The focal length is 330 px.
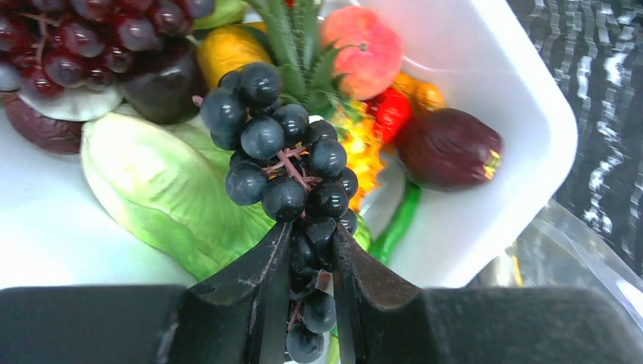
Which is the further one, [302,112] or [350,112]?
[350,112]

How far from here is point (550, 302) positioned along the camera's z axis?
3.2cm

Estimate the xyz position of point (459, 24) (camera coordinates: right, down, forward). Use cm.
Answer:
(10.2, -11.4, 23.0)

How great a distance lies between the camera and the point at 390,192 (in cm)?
35.4

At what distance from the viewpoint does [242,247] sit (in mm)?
243

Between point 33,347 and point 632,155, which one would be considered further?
point 632,155

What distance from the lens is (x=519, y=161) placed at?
0.860ft

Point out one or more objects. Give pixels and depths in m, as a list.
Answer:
- peach (363, 49): 0.266 m

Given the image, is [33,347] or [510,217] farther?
[510,217]

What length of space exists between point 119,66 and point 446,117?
239 mm

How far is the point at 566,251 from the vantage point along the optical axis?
463 mm

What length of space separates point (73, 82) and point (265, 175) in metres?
0.14

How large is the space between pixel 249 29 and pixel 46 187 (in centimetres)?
19.7

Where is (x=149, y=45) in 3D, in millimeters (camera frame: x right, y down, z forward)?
(-97, -82, 191)

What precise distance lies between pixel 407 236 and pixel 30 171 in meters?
0.31

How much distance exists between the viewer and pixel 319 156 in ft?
0.46

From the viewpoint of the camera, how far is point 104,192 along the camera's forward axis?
0.24 m

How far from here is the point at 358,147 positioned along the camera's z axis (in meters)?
0.24
